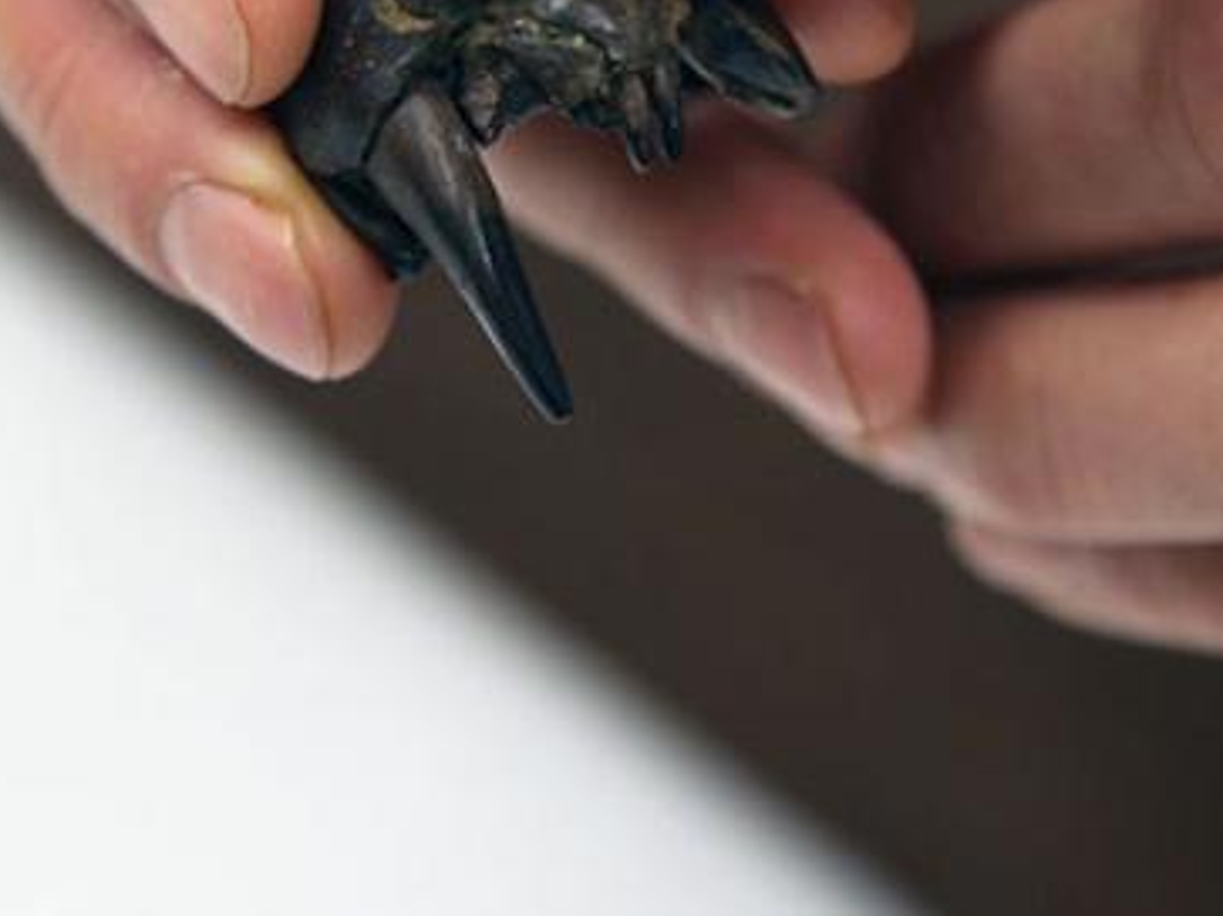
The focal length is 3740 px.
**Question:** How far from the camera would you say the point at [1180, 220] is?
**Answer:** Along the camera's viewing axis, the point at [1180, 220] is 11.4 inches out.

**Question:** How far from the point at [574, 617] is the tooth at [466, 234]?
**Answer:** distance from the tooth at [466, 234] to the point at [574, 617] is roughly 5.2 inches

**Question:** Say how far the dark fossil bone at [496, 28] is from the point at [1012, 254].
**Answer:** Taking depth into account, the dark fossil bone at [496, 28] and the point at [1012, 254] are 2.8 inches apart.

